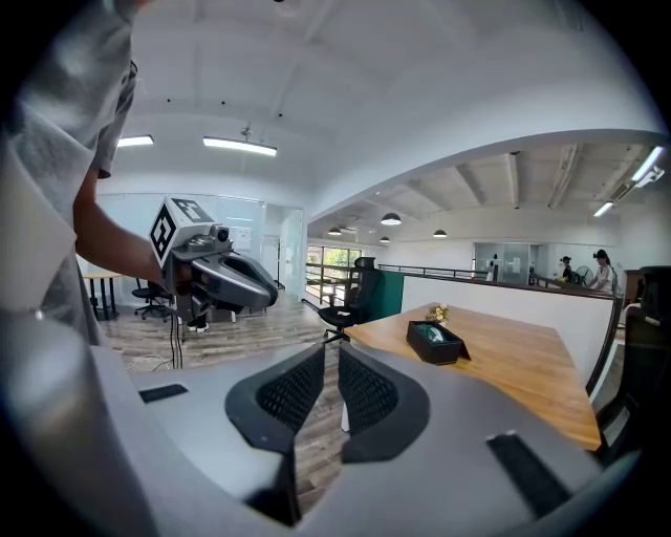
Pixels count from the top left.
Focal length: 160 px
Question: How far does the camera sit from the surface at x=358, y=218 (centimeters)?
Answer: 673.9 cm

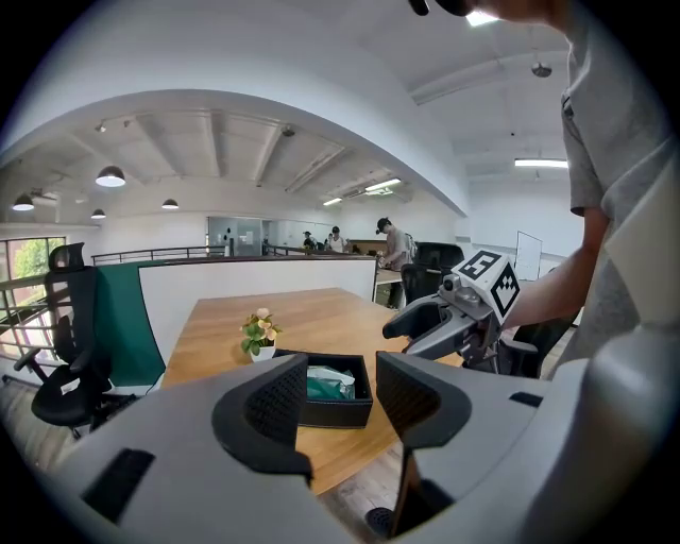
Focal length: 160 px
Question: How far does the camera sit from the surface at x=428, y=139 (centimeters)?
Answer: 190.0 cm

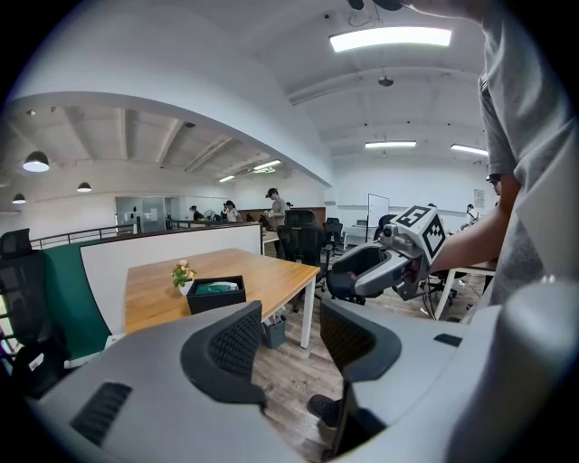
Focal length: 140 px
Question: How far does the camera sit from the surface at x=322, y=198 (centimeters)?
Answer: 476.2 cm

